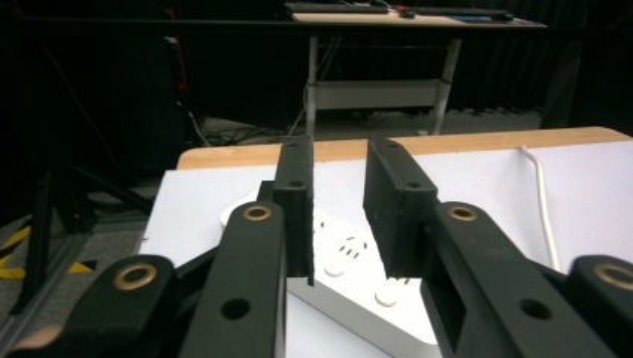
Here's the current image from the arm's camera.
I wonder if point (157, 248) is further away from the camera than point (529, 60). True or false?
False

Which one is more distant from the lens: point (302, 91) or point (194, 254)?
Point (302, 91)

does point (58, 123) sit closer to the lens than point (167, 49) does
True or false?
True

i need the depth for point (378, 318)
8.1 inches

